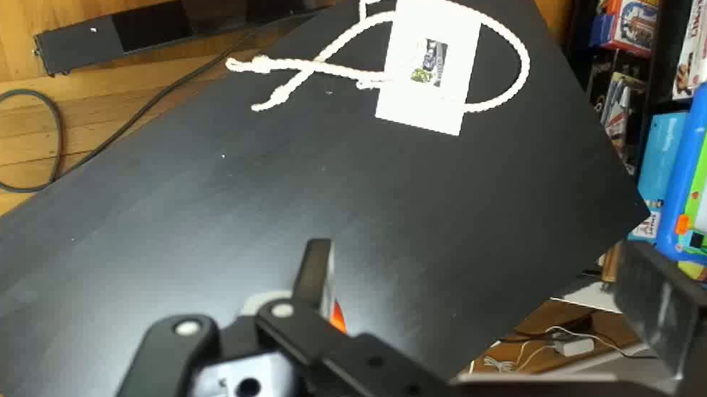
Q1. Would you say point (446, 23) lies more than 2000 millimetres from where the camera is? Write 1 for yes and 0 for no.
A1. 0

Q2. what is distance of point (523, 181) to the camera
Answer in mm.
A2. 800 millimetres

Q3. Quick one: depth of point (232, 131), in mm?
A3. 712 millimetres

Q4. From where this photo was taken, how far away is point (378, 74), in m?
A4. 0.749 metres

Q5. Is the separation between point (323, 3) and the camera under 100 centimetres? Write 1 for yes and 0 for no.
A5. 0

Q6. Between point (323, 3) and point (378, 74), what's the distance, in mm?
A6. 665 millimetres

